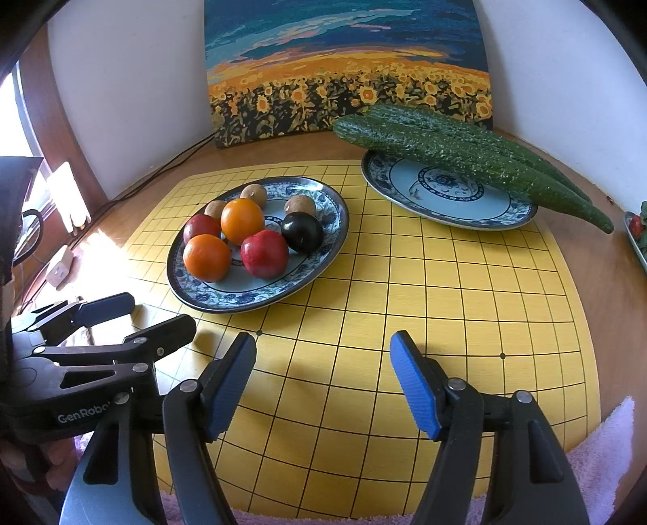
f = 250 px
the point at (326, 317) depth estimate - 14.1 cm
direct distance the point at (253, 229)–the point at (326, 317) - 8.0 cm
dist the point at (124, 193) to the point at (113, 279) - 32.6 cm
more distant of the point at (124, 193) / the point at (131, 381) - the point at (124, 193)
